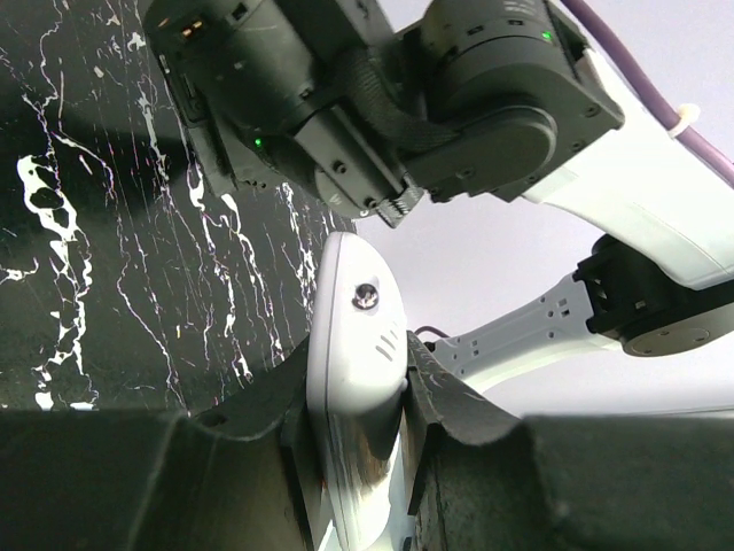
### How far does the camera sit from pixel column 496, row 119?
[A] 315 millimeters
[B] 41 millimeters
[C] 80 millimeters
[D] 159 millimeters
D

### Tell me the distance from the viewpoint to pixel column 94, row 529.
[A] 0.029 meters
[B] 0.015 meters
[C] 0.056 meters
A

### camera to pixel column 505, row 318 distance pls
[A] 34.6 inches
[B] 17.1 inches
B

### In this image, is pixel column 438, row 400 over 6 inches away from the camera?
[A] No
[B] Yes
A

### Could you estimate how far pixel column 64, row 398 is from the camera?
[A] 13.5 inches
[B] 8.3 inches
B

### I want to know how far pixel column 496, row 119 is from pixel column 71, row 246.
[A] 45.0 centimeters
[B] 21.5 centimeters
B

